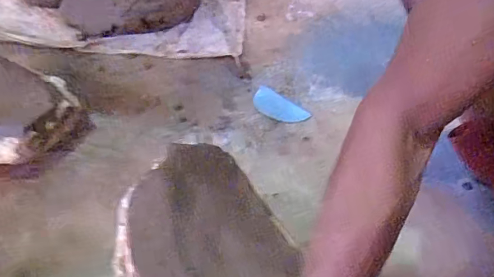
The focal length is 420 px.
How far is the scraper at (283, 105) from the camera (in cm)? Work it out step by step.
Edge pixels: (257, 89), (307, 120)
True size ≈ 10.7 cm
Apparent size = √((307 − 257)² + (120 − 89)²) = 59 px
Depth = focal length × true size / apparent size = 420 × 10.7 / 59 = 76.2 cm
